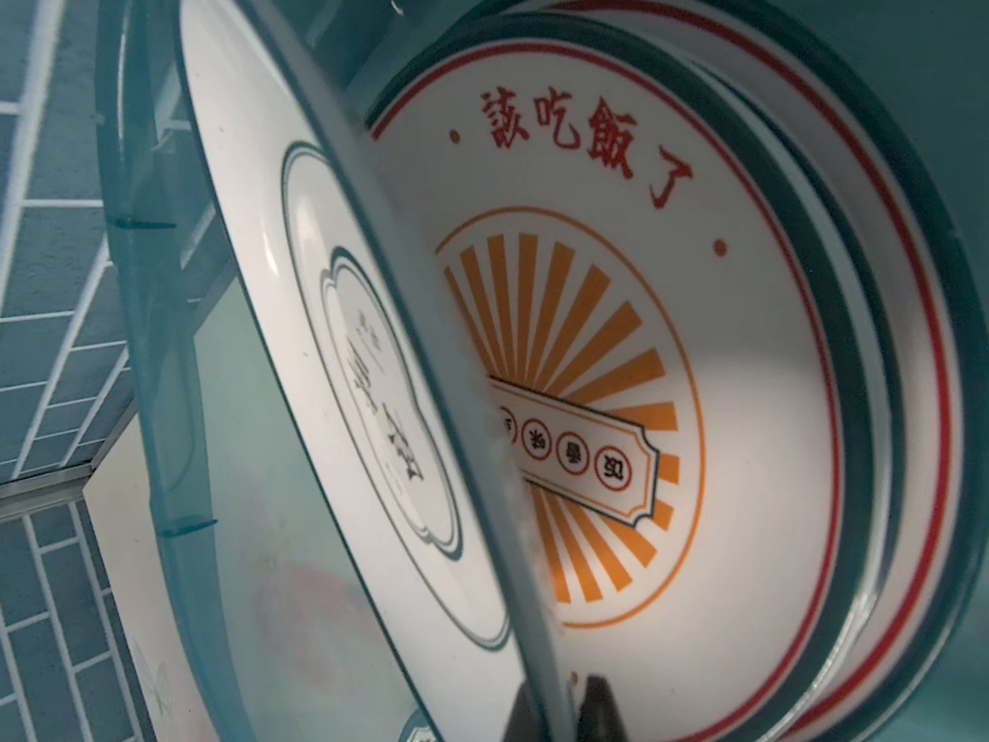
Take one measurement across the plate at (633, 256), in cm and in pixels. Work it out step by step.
Real size ≈ 14.1 cm
Opposite edges: (535, 15), (792, 715)
Apparent size = √((792 - 535)² + (715 - 15)²) = 746 px
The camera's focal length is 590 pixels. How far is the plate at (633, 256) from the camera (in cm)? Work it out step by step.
Depth = focal length × real size / apparent size = 590 × 14.1 / 746 = 11.2 cm
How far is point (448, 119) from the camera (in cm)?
14.8
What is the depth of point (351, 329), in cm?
14.1
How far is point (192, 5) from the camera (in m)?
0.120
